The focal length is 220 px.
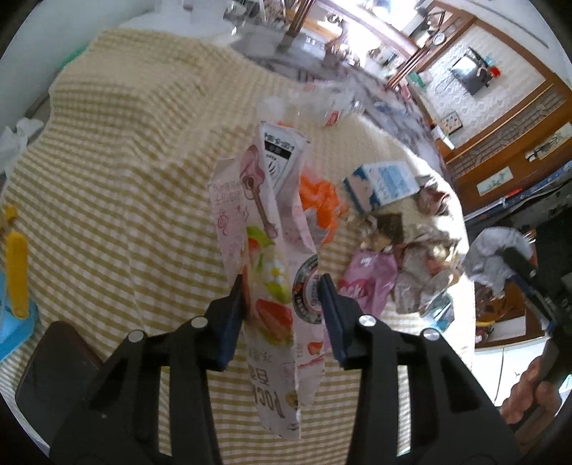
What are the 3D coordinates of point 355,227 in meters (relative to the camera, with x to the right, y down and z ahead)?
(0.079, 0.003, 0.237)

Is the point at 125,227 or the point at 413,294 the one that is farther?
the point at 413,294

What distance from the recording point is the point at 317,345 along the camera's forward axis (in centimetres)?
10.6

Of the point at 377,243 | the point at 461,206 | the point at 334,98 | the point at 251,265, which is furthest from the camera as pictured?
the point at 461,206

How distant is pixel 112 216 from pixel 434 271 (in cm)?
28.9

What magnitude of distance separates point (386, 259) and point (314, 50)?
529 millimetres

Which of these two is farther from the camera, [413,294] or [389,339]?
[413,294]

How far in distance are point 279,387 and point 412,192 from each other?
0.903 ft

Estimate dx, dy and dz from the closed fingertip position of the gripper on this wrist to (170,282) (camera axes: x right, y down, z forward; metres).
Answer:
(-0.084, 0.008, 0.013)

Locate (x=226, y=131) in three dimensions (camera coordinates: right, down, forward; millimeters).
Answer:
(-61, -98, 212)

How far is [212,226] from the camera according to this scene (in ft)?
0.573

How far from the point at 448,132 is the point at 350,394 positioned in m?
3.168

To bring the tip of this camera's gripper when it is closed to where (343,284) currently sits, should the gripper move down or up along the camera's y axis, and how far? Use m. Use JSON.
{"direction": "down", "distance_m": 0.022}

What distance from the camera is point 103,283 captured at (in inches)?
4.68

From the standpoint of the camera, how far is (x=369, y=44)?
475 millimetres

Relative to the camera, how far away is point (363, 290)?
0.191 metres

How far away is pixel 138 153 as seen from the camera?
0.495 feet

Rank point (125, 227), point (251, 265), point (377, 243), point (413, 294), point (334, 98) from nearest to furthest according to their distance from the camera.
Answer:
point (251, 265)
point (125, 227)
point (413, 294)
point (377, 243)
point (334, 98)

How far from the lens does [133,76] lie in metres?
0.150

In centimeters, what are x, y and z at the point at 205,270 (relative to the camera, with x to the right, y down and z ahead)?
(-6.1, 3.5, 16.0)

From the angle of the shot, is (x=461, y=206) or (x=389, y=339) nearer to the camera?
(x=389, y=339)

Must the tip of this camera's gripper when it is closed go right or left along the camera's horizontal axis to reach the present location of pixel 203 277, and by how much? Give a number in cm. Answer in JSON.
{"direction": "left", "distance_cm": 6.2}

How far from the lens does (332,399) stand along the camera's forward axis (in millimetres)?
157

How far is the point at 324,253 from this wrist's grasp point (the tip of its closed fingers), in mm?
89

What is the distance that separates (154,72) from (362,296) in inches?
12.54

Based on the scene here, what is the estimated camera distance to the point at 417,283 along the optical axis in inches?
6.97

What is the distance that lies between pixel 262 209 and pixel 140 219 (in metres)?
0.104
